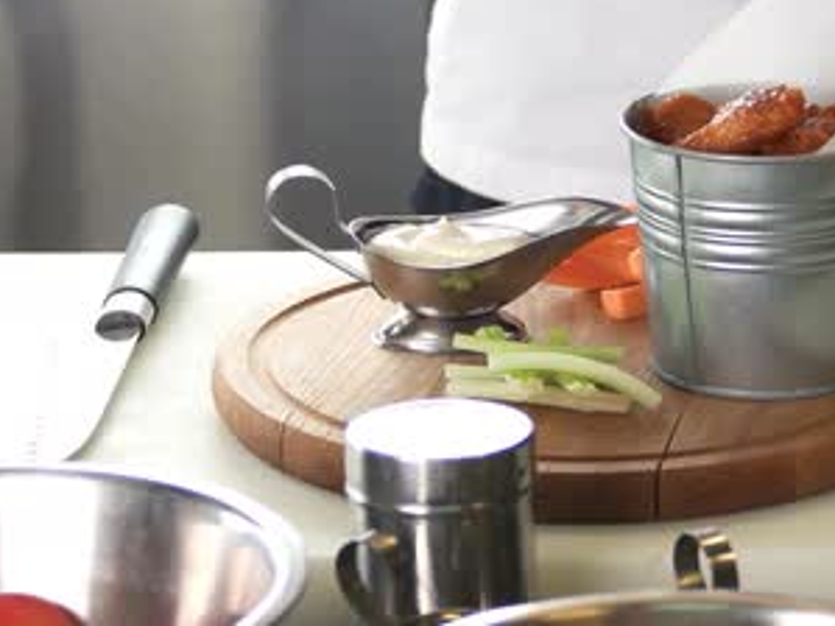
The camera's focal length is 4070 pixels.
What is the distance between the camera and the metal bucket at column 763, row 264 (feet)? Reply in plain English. Roughly 5.4 feet from the viewpoint.
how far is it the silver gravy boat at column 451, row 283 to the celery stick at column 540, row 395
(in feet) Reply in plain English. 0.3 feet
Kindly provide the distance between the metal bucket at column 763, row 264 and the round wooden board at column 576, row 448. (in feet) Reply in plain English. The distance is about 0.4 feet.
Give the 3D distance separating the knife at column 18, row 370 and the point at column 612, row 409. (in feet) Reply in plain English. Best guess: 0.9 feet.
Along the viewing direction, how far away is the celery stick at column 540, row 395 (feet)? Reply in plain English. Around 5.4 feet.
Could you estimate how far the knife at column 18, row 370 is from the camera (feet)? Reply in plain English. I'd estimate 5.8 feet.
